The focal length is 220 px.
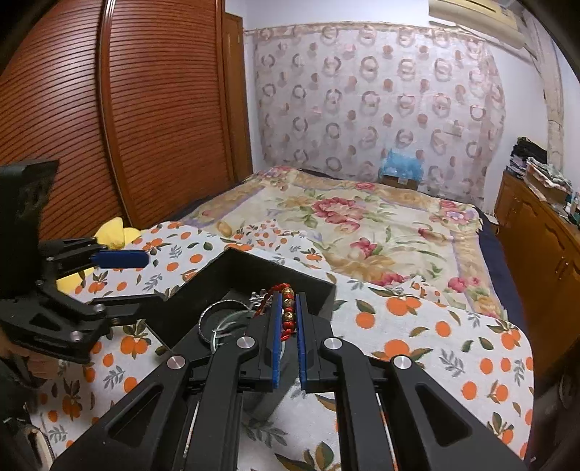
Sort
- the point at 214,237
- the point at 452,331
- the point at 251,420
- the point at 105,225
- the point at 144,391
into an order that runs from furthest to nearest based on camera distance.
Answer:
the point at 105,225 → the point at 214,237 → the point at 452,331 → the point at 251,420 → the point at 144,391

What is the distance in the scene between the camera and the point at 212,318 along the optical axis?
0.748ft

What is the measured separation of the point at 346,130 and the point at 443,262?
150.1 cm

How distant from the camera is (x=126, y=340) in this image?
0.199 meters

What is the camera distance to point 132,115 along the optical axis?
629 millimetres

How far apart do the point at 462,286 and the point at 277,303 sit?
0.752m

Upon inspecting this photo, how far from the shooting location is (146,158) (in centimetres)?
77.3

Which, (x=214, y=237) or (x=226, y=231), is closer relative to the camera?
(x=214, y=237)

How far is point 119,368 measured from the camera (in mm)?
167

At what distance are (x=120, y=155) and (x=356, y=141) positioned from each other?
176.2 cm

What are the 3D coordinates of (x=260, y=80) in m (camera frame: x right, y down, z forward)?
(-0.284, -1.621, 1.756)

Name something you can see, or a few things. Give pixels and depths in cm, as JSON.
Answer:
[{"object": "box", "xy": [254, 261], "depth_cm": 22.8}]

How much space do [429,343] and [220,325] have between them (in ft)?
0.702

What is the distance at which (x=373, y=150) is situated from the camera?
5.669 ft

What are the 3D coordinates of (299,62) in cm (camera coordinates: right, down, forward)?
(9.6, -163.6, 151.3)

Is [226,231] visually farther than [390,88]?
No

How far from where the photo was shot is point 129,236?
0.590m

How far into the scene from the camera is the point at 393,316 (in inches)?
8.49
